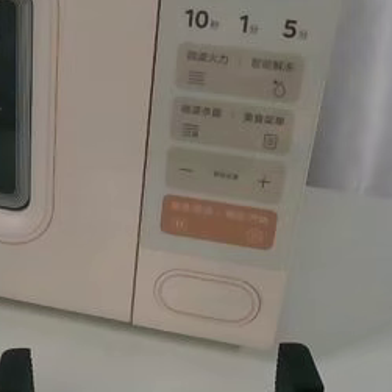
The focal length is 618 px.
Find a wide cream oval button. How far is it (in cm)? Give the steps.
Pixel: (205, 294)
Edge pixels: (155, 288), (260, 306)
Apparent size = sqrt((260 - 155)^2 + (306 - 288)^2) = 107 px
Real size: about 5.7 cm
Depth = focal length * real size / apparent size = 618 * 5.7 / 107 = 32.9 cm
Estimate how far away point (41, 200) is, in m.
0.339
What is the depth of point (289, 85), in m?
0.286
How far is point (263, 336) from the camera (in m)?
0.339
